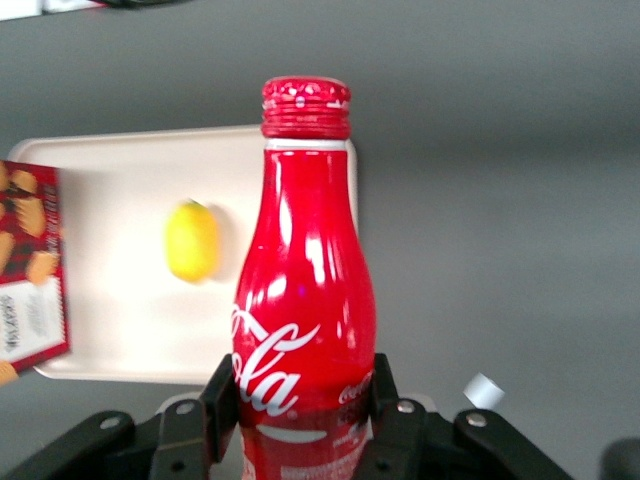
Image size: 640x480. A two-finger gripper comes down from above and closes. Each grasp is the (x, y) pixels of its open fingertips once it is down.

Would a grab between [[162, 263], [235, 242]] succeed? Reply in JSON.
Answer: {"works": true}

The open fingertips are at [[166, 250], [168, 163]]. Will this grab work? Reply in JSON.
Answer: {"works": false, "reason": "slips"}

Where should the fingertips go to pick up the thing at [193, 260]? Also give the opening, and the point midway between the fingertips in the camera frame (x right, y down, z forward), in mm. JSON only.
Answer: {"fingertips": [[156, 245], [237, 238]], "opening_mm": 88, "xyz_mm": [-131, 1, 393]}

